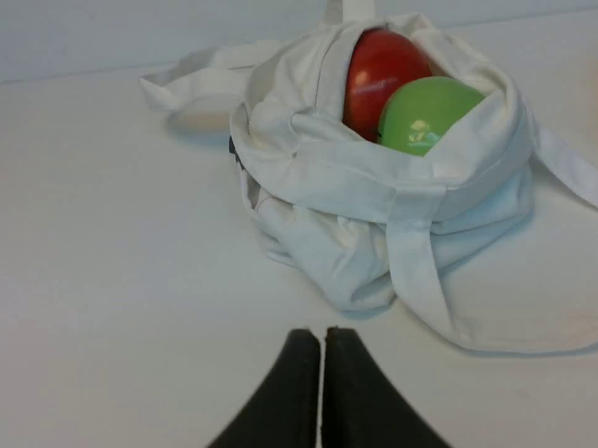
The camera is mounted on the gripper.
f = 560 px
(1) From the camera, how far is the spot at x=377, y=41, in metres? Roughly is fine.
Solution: 0.36 m
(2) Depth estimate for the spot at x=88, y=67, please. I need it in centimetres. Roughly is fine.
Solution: 53 cm
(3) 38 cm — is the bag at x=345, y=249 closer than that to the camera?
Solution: yes
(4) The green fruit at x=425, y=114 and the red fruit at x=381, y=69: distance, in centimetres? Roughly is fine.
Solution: 6 cm
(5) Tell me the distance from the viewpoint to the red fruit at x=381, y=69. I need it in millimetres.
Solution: 351 mm
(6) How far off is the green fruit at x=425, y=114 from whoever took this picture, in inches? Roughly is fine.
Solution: 12 in
